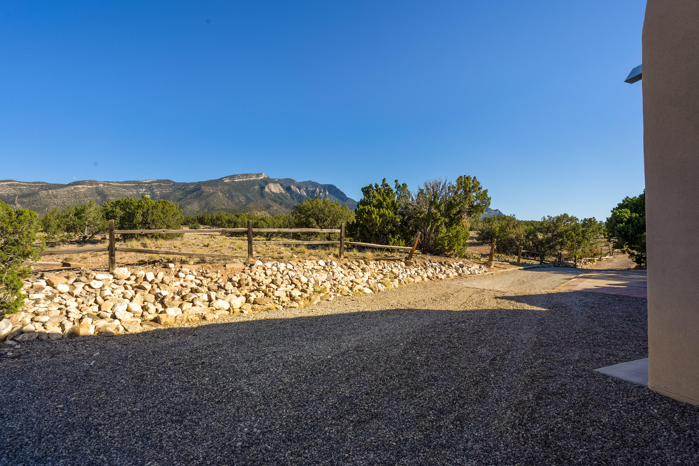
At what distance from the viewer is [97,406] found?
2758 mm

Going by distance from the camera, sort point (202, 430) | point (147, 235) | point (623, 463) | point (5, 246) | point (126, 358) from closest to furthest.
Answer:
point (623, 463)
point (202, 430)
point (126, 358)
point (5, 246)
point (147, 235)

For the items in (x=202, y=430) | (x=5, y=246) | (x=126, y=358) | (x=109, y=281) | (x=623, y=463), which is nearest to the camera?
(x=623, y=463)

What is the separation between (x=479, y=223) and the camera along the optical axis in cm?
2692

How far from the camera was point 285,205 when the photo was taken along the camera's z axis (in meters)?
70.0

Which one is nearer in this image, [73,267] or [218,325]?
[218,325]

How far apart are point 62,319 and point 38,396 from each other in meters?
2.40

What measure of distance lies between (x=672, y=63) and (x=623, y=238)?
50.4ft

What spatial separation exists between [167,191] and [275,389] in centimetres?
7514

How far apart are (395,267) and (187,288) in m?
6.69

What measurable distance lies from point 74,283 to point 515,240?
78.1ft

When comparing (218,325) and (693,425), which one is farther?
(218,325)

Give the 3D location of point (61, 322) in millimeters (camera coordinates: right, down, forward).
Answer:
(-4660, 1449, 4699)

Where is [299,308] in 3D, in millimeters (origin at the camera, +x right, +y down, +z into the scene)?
(-1158, 1765, 6762)

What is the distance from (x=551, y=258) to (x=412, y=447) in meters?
22.9

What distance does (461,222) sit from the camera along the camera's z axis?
1384 cm

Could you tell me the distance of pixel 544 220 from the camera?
21141mm

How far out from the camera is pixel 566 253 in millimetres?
20312

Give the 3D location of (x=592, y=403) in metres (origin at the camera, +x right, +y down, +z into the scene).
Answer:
(2.14, 1.51, 2.56)

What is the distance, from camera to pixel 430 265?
1156 centimetres

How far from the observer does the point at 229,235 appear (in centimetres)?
1825

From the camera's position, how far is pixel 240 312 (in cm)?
630
